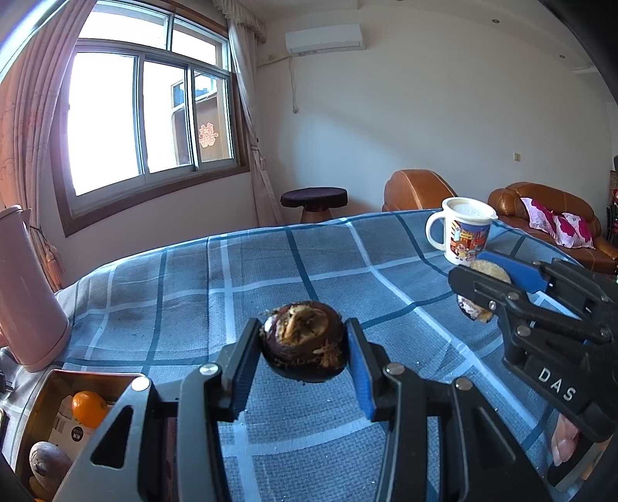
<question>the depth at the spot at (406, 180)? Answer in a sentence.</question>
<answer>Along the camera's viewing axis, the spot at (406, 180) is 125.4 cm out.</answer>
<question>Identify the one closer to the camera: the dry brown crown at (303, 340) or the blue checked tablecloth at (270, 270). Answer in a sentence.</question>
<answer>Comparing how far the dry brown crown at (303, 340) and the blue checked tablecloth at (270, 270) are from the camera, the nearer is the dry brown crown.</answer>
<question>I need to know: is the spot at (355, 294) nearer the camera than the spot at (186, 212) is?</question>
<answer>Yes</answer>
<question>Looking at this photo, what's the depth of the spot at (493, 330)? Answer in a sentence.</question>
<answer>The distance from the camera to the spot at (493, 330) is 19.5 cm.</answer>
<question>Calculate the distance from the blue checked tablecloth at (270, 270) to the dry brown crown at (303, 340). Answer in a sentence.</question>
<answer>A string stretched from the blue checked tablecloth at (270, 270) to the dry brown crown at (303, 340) would measure 23.5 cm.</answer>
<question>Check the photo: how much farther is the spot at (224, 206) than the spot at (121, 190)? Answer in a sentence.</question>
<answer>Taking the spot at (121, 190) as the reference, the spot at (224, 206) is farther away by 89.7 cm.</answer>
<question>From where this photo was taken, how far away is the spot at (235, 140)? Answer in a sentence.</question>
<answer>Along the camera's viewing axis, the spot at (235, 140) is 196.6 cm out.</answer>
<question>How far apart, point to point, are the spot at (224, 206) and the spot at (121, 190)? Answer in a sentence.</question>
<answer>The distance of the spot at (224, 206) from the spot at (121, 190) is about 96.1 cm.</answer>
